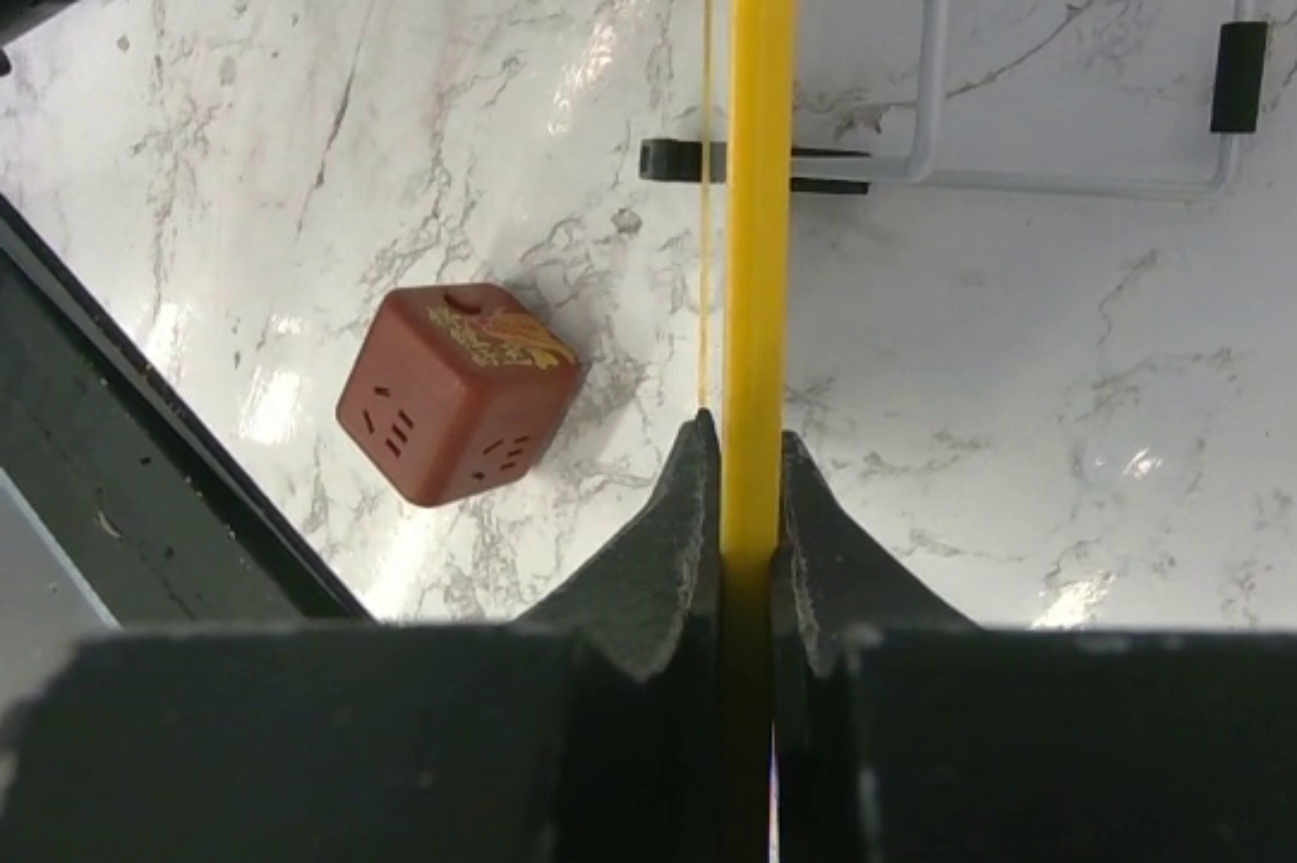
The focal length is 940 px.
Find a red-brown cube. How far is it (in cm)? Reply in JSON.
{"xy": [454, 396], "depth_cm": 30.4}
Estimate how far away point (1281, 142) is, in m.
0.234
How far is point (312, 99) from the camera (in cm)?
41.4
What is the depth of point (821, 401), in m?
0.302
